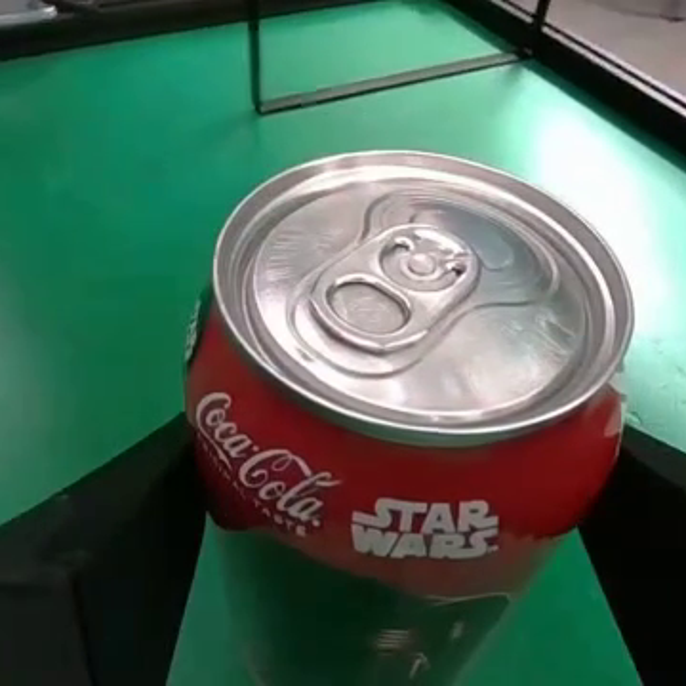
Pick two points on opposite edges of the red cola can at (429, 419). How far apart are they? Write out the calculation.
Actual size ≈ 5.5 cm
Edge pixels: (189, 419), (620, 419)
Size in pixels = 620 − 189 = 431 px
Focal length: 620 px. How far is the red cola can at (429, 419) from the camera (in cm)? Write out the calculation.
Depth = focal length × actual size ÷ size in pixels = 620 × 5.5 ÷ 431 = 7.9 cm
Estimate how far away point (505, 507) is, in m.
0.071
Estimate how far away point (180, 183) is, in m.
0.295
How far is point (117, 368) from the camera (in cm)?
21.9
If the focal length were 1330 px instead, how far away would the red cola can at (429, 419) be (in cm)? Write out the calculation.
Depth = focal length × actual size ÷ size in pixels = 1330 × 5.5 ÷ 431 = 17.0 cm
